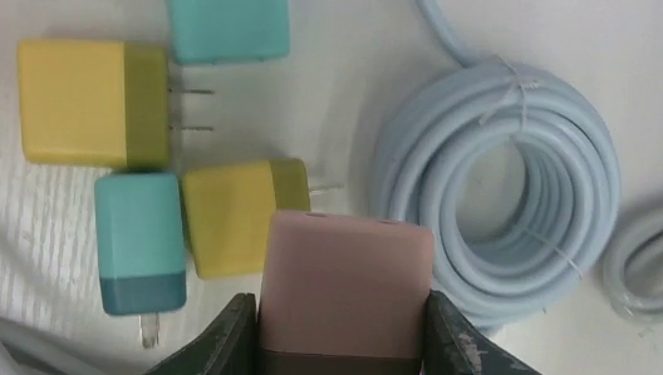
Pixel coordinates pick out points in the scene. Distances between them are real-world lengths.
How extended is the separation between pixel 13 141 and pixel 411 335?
15.8 centimetres

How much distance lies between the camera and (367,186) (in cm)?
23.5

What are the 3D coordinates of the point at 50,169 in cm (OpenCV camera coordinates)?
(-10.2, -0.6, 20.1)

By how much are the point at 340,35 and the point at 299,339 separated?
14.1 centimetres

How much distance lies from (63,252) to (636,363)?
0.293 metres

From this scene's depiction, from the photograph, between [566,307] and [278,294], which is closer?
[278,294]

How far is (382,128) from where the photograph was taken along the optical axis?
234 mm

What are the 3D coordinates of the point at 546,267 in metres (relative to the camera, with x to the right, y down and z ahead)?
(0.090, 0.034, 0.221)

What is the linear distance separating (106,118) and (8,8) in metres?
0.056

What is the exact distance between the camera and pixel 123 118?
18.1 centimetres

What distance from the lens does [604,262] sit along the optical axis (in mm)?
260

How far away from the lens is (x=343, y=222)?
0.425 feet

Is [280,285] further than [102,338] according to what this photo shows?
No

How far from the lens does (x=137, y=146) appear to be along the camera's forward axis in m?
0.183

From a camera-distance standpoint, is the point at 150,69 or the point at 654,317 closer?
the point at 150,69

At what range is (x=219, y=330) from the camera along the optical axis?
110 mm

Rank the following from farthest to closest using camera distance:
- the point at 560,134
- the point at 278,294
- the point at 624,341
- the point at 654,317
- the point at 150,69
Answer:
the point at 624,341, the point at 654,317, the point at 560,134, the point at 150,69, the point at 278,294

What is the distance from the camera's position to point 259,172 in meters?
0.197

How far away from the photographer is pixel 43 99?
176 millimetres

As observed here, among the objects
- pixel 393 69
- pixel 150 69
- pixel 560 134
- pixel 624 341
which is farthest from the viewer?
pixel 624 341

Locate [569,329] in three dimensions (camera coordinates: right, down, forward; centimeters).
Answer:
(12.4, 7.4, 27.3)

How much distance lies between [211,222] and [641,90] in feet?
0.724

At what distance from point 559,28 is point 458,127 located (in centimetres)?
9.3
